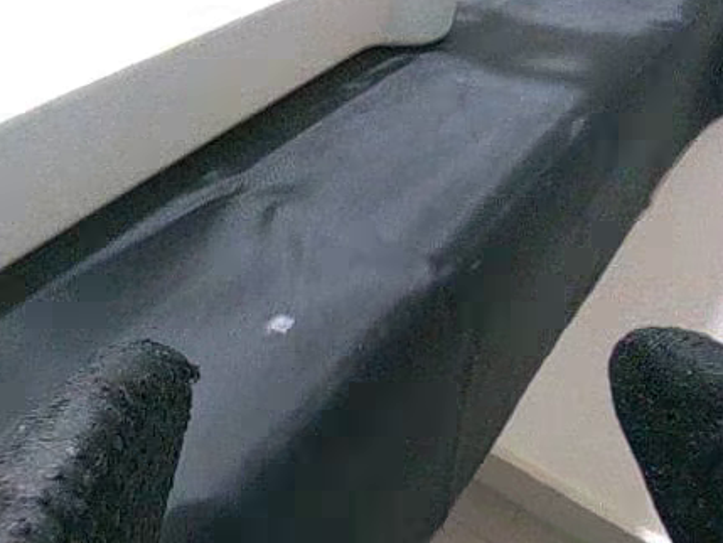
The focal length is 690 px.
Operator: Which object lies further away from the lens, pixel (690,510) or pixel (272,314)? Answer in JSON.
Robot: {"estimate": "pixel (272,314)"}
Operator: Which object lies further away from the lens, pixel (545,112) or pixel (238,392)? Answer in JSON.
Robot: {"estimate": "pixel (545,112)"}
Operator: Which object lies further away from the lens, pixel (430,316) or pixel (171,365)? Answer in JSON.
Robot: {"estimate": "pixel (430,316)"}
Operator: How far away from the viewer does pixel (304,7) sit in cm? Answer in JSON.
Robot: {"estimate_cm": 23.1}
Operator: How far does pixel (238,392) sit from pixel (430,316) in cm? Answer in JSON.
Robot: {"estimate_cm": 5.5}
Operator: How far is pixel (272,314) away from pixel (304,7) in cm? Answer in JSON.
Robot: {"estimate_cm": 12.0}
